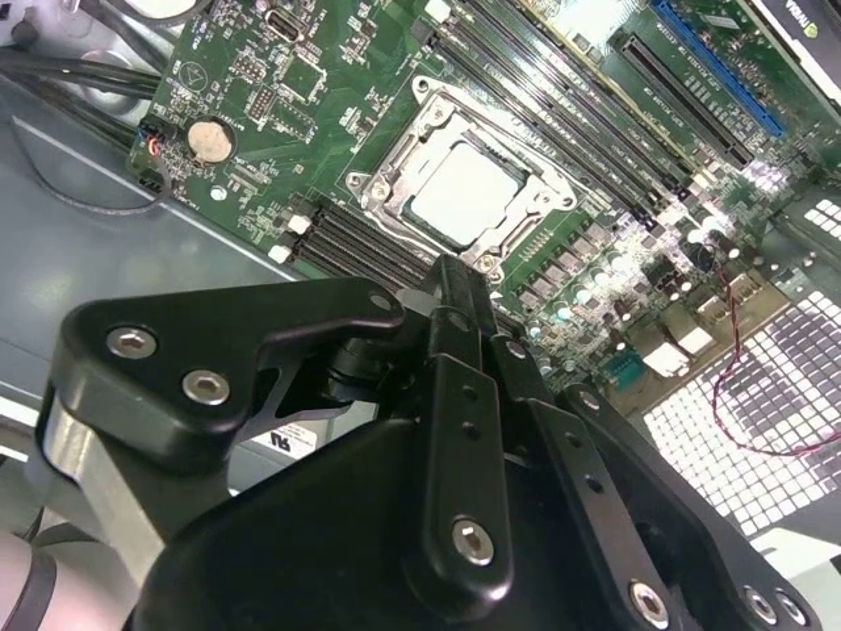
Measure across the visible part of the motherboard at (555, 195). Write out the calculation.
True size ~ 32.6 cm
Opposite edges: (176, 195), (796, 195)
Size in the image = 796 - 176 = 620 px
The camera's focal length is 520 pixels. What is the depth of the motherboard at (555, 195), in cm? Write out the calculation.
Depth = focal length * true size / size in the image = 520 * 32.6 / 620 = 27.3 cm
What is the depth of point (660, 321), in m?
0.309
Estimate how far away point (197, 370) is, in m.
0.073
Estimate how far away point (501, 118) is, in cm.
24.6
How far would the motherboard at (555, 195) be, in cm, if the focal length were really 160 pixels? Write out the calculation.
Depth = focal length * true size / size in the image = 160 * 32.6 / 620 = 8.4 cm
